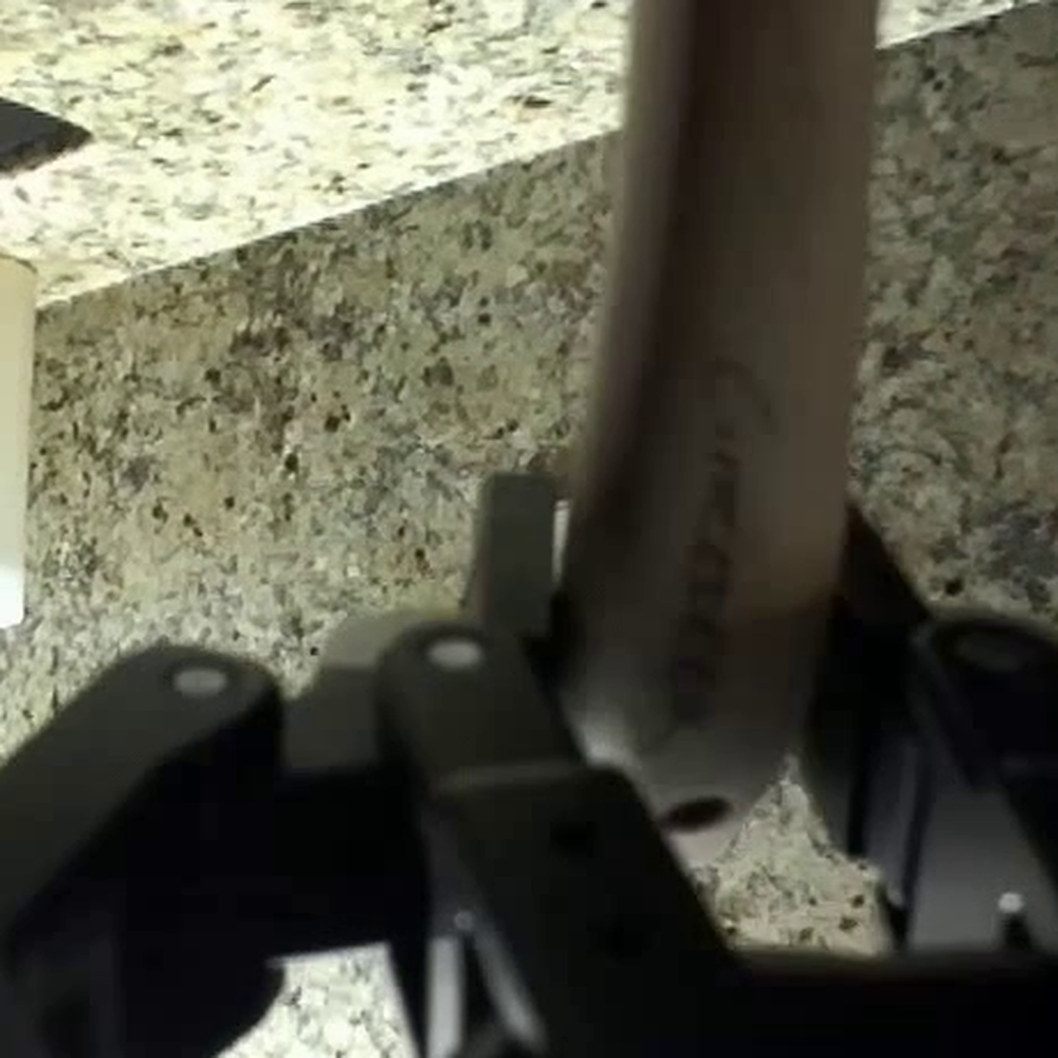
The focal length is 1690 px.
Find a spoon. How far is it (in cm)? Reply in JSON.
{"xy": [750, 47], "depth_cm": 13.4}
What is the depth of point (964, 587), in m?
0.553
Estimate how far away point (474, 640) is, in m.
0.131
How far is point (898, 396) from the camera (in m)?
0.577
